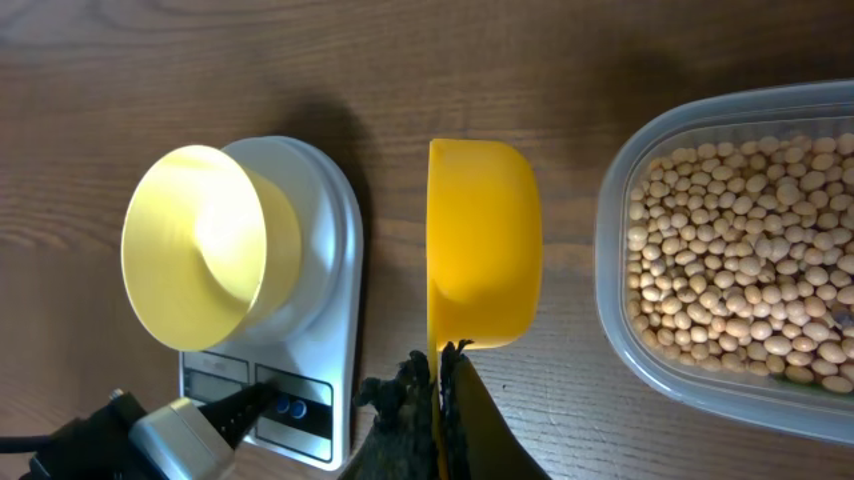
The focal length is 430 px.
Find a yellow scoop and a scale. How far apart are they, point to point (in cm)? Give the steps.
Yellow scoop: pixel (485, 222), depth ≈ 10.2 cm
Scale: pixel (295, 351), depth ≈ 28.9 cm
Offset across the image ≈ 12.8 cm
Depth offset = 28.9 - 10.2 = 18.7 cm
Distance = √(offset across the image² + depth offset²) = √(12.8² + 18.7²) = 22.7 cm
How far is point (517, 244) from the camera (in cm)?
10.2
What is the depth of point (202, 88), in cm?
37.1
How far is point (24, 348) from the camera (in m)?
0.46
